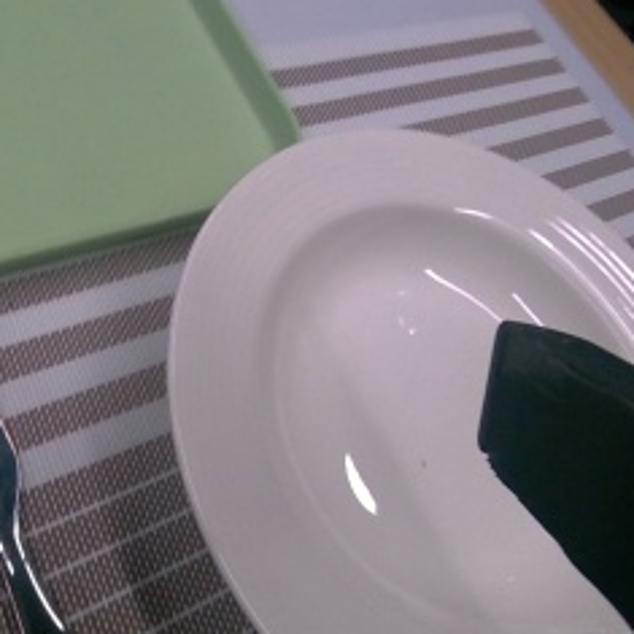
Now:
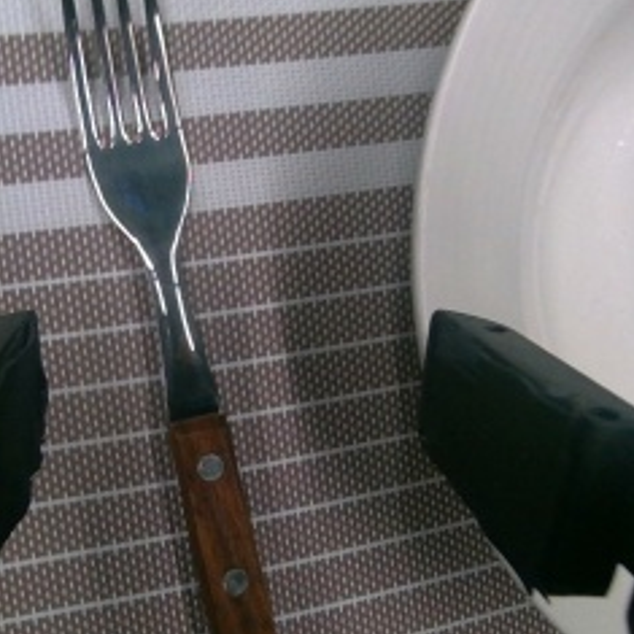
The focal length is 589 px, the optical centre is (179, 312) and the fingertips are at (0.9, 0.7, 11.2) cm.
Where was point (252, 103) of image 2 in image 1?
[56, 395]
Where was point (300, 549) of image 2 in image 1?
out of view
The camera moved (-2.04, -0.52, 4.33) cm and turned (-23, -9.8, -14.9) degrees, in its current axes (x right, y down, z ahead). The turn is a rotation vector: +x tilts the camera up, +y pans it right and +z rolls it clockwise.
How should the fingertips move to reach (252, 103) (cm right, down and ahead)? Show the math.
Same point in image 1: (56, 395)
Lens distortion: small
Without the rotation = (56, 395) rotated by (23, 9.8, 14.9) degrees = (170, 135)
Disparity in x = 170 - 252 = -82 px
Pixels from centre = 170 - 179 = -9 px
Depth = (focal length * move right - pixels from centre * move ahead) / disparity = (589 * (-2.04) - (-9) * 4.33) / (-82) = (-1201.56 - (-38.97)) / (-82) = -1162.59 / (-82) = 14.2 cm
Right of the camera = (x - centre x) * depth / focal length = (252 - 179) * 14.2 / 589 = 1.8 cm
Down from the camera = (y - centre y) * depth / focal length = (103 - 312) * 14.2 / 589 = -5.0 cm
Offset = (right, down, depth) - fingertips = (1.8, -5.0, 14.2) - (0.9, 0.7, 11.2) = (0.9, -5.7, 3.0) cm
Between the fingers? no
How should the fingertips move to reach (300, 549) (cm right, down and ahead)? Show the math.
Same point in image 1: out of view, so can't triangulate
Depth by eye: about 14.3 cm
Right of the camera = (x - centre x) * depth / focal length = (300 - 179) * 14.3 / 589 = 2.9 cm
Down from the camera = (y - centre y) * depth / focal length = (549 - 312) * 14.3 / 589 = 5.8 cm
Offset = (right, down, depth) - fingertips = (2.9, 5.8, 14.3) - (0.9, 0.7, 11.2) = (2.0, 5.1, 3.1) cm
Between the fingers? no
